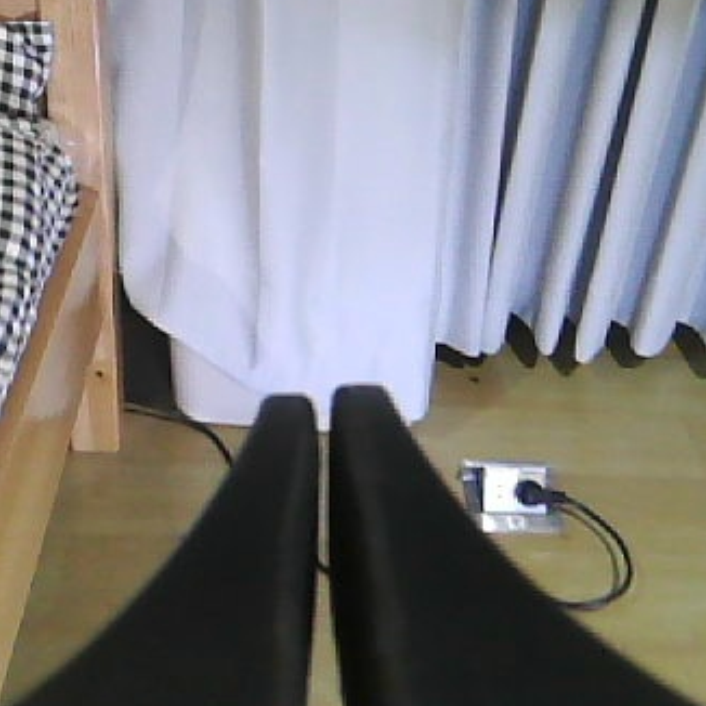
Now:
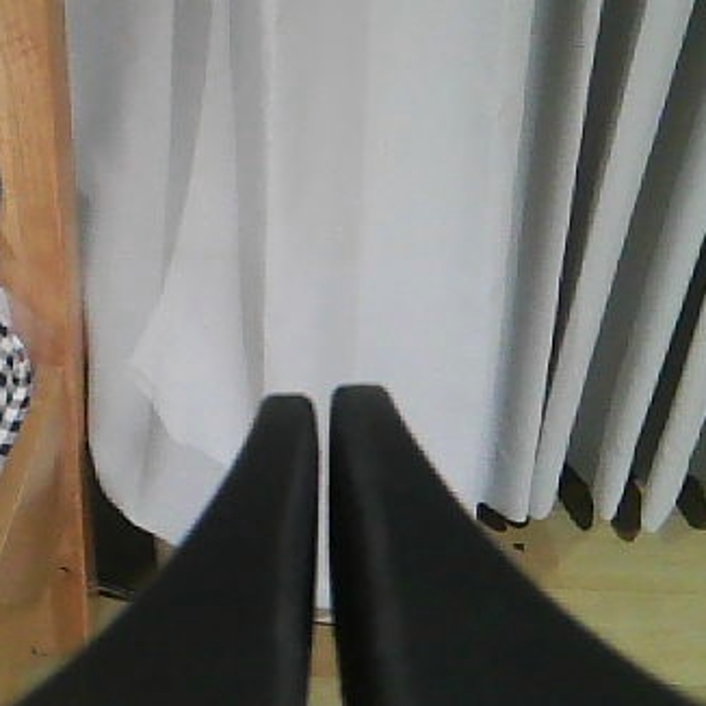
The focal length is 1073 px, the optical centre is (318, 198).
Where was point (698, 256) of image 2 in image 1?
[616, 122]
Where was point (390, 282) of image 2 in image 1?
[361, 130]
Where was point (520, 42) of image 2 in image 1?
out of view
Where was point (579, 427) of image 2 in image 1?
[523, 279]
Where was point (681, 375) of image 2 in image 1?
[604, 225]
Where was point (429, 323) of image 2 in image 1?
[393, 164]
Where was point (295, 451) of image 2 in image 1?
on the gripper
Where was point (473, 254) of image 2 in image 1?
[427, 106]
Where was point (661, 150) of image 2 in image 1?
[585, 32]
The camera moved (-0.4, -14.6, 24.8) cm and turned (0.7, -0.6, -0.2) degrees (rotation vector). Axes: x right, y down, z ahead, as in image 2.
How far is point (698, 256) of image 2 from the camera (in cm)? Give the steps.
In image 1: (616, 122)
Lens distortion: small
Without the rotation = (616, 122) rotated by (-0.7, 0.6, 0.2) degrees = (628, 136)
Parallax in y = 136 - 256 = -120 px
Pixels from centre = 136 - 198 = -62 px
Depth = (focal length · move down - pixels from centre · move ahead) / parallax = (1073 · (-14.6) - (-62) · 24.8) / (-120) = (-15665.8 - (-1537.6)) / (-120) = -14128.2 / (-120) = 117.7 cm
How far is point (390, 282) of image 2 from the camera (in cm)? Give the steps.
In image 1: (361, 130)
Lens distortion: small
Without the rotation = (361, 130) rotated by (-0.7, 0.6, 0.2) degrees = (372, 143)
Parallax in y = 143 - 282 = -139 px
Pixels from centre = 143 - 198 = -55 px
Depth = (focal length · move down - pixels from centre · move ahead) / parallax = (1073 · (-14.6) - (-55) · 24.8) / (-139) = (-15665.8 - (-1364)) / (-139) = -14301.8 / (-139) = 102.9 cm
